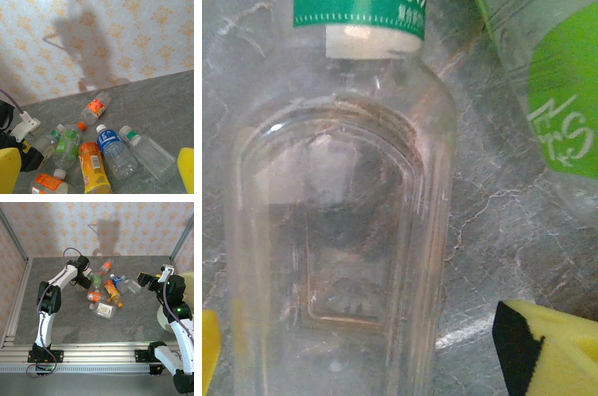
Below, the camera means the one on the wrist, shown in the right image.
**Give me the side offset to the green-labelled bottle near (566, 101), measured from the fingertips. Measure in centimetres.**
Just about 5cm to the right.

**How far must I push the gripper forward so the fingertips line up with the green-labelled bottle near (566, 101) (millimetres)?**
About 13mm along the axis.

